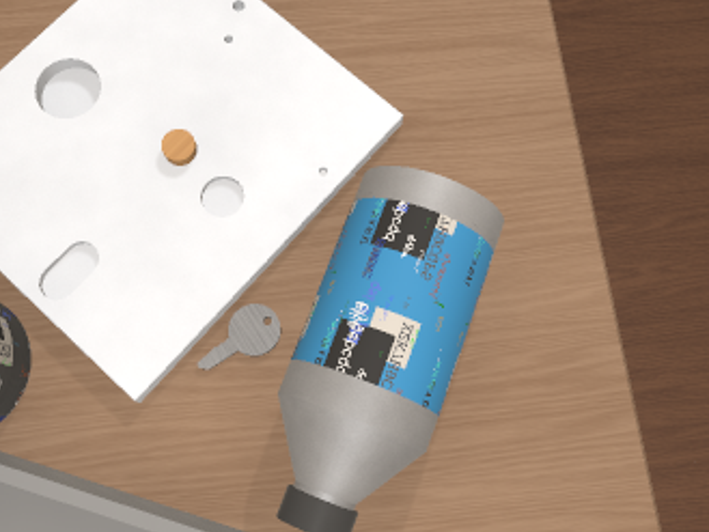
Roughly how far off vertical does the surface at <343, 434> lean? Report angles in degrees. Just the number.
56

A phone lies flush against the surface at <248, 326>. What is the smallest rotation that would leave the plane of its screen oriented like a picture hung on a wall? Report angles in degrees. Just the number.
90

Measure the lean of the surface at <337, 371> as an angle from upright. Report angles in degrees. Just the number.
68

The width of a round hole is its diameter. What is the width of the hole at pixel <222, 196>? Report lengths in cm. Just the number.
2.0

